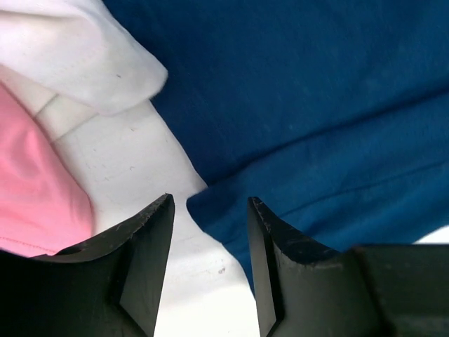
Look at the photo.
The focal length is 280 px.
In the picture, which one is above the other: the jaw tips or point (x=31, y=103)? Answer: point (x=31, y=103)
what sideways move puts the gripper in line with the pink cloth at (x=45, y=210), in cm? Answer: left: 10.6 centimeters
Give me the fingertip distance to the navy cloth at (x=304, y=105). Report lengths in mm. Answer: 72 millimeters
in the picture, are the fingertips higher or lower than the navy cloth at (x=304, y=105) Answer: lower
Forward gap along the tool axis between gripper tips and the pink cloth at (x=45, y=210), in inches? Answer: 0.3 inches
